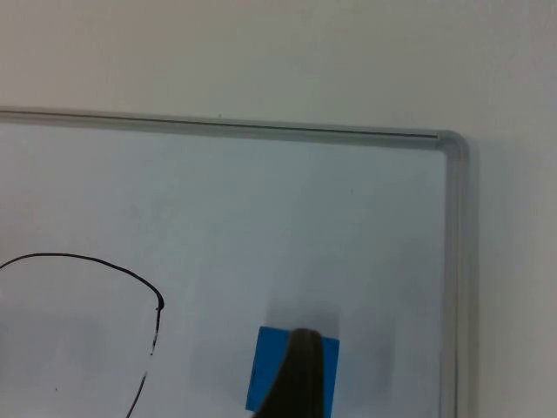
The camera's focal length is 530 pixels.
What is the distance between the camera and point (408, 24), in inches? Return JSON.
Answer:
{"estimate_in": 18.6}
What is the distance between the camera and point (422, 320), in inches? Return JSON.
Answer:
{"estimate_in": 14.7}
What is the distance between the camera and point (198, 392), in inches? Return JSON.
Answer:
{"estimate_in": 14.5}
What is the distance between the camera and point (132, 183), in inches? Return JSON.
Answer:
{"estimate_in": 17.1}
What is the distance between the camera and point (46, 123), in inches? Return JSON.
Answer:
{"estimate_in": 18.3}
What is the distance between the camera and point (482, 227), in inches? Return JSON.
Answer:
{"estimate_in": 15.6}
